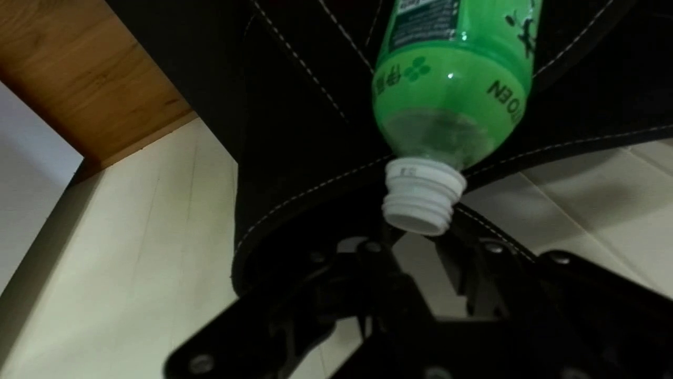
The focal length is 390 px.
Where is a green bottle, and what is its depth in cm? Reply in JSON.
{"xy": [455, 95], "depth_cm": 14.4}
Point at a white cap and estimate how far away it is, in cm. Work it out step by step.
Pixel: (420, 197)
Opposite edges: (412, 232), (429, 159)
Size in the image = √((429 - 412)² + (232 - 159)²) = 75 px
Real size ≈ 2.9 cm
Distance from the camera = focal length · real size / size in the image = 390 · 2.9 / 75 = 15.1 cm
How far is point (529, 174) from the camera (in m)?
0.39
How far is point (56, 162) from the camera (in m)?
0.79
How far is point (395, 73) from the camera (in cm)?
15.4
